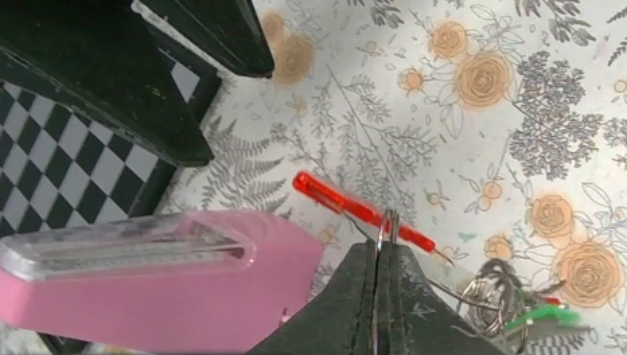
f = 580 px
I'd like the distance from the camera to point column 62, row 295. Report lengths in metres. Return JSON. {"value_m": 0.318}
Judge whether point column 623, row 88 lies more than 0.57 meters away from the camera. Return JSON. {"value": false}
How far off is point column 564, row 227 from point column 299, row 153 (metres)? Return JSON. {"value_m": 0.217}
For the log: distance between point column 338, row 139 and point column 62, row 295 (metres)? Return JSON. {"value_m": 0.219}
